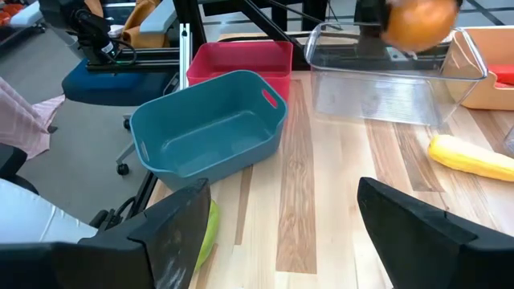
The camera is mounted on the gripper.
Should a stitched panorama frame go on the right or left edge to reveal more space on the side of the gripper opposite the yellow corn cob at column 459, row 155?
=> Left
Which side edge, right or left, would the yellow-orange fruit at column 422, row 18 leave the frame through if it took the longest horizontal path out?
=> Left
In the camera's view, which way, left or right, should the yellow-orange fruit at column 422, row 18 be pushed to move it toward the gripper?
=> Left
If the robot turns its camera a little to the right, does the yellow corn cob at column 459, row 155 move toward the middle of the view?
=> Yes
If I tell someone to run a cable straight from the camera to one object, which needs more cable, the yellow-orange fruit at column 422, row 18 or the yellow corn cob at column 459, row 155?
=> The yellow corn cob
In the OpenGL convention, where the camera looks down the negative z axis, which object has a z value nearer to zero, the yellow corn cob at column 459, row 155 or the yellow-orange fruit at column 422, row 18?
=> The yellow-orange fruit
